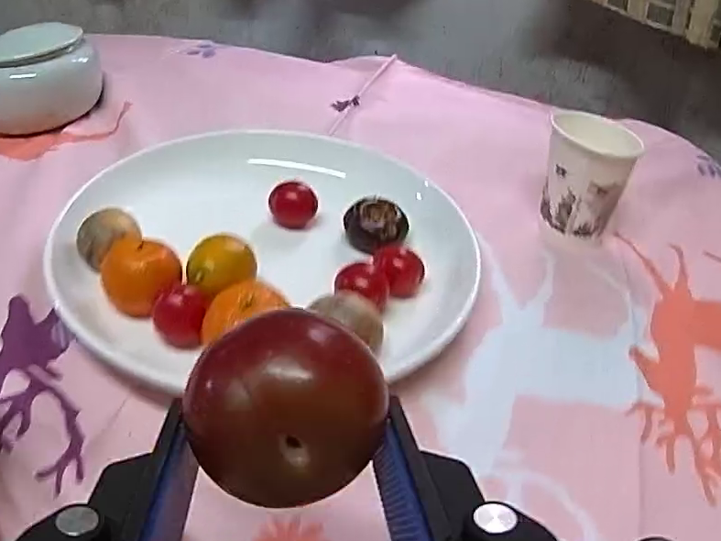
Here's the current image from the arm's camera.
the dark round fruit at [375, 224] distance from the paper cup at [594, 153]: 154 millimetres
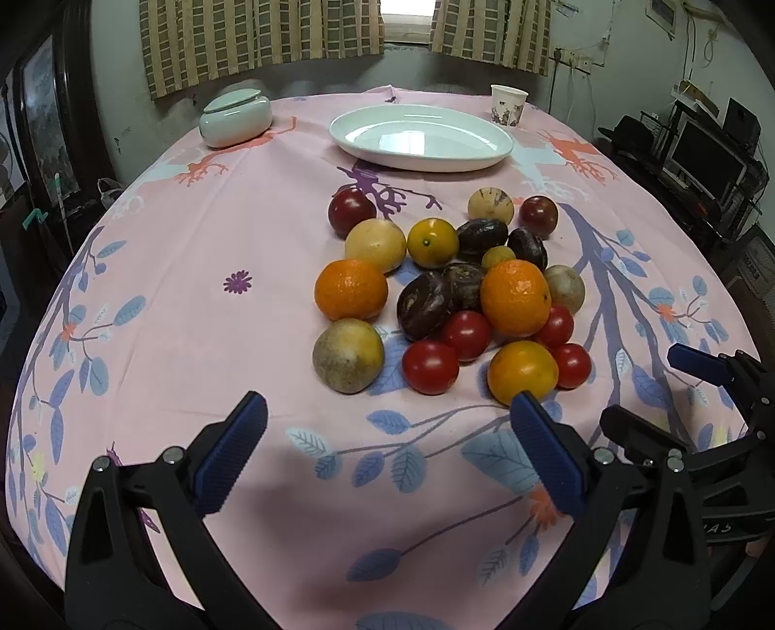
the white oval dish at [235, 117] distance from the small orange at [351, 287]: 428 millimetres
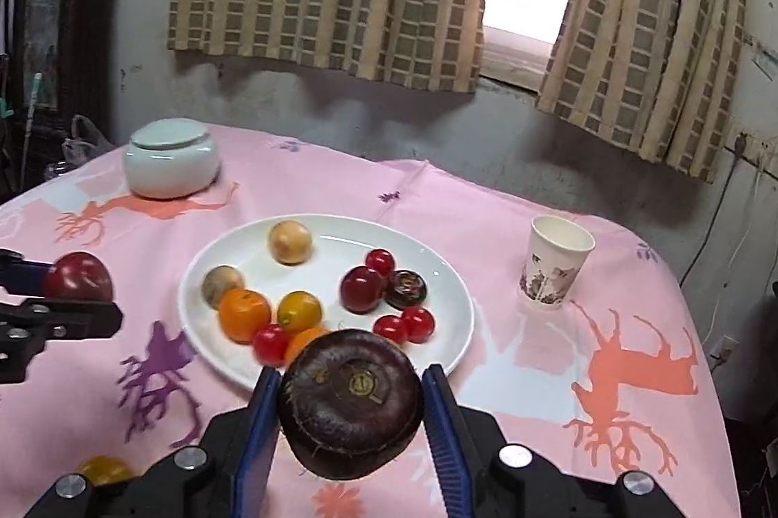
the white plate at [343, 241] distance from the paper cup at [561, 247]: 226 millimetres
